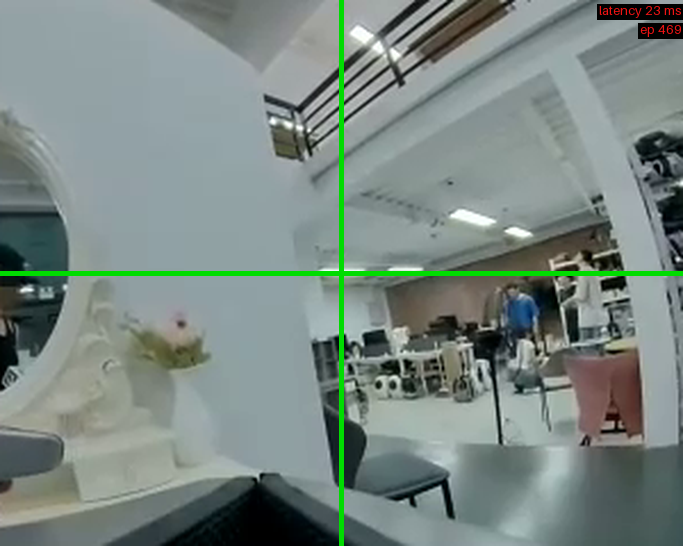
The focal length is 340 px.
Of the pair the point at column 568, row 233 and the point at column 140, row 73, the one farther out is the point at column 568, row 233.
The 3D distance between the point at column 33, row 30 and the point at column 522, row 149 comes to 372.5 centimeters.
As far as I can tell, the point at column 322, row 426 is 95.3 centimeters from the camera.
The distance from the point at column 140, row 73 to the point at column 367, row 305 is 429.9 centimeters.
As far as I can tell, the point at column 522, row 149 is 326.5 centimeters from the camera.
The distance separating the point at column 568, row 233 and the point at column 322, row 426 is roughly 554.1 centimeters.
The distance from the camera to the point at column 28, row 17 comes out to 57.7 centimeters.
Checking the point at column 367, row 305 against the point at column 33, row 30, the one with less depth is the point at column 33, row 30.
